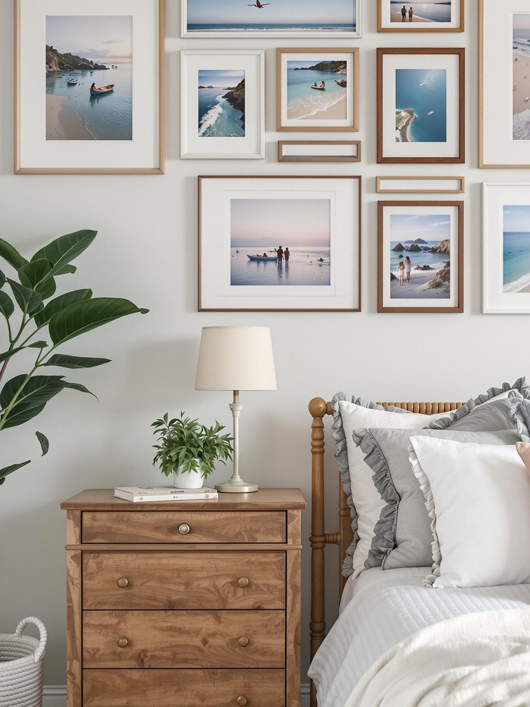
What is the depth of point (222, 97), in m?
2.947
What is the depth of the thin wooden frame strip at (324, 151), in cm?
294.9
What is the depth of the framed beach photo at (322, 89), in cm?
295.7
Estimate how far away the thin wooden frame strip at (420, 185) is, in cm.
295.9
